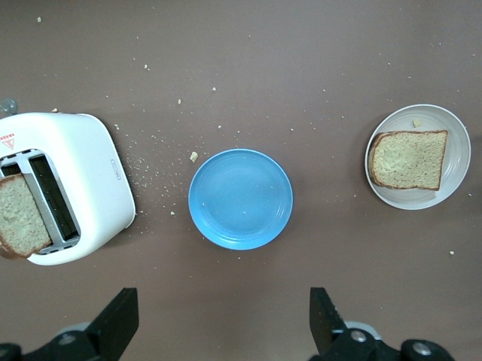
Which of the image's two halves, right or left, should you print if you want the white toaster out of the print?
right
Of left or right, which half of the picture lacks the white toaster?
right
